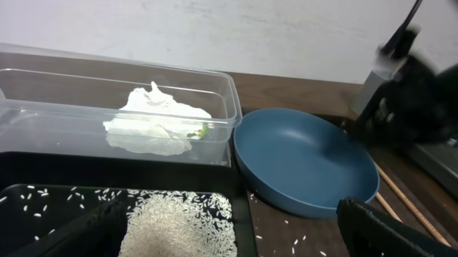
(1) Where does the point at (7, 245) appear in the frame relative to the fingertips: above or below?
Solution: Below
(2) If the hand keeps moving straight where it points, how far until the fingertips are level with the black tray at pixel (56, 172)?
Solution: Roughly 133 mm
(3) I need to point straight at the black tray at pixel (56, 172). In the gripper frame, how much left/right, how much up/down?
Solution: Left by 190 mm, down by 81 mm
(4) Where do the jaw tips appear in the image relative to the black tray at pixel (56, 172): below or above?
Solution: Below
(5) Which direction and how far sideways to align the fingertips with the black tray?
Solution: Left by 190 mm
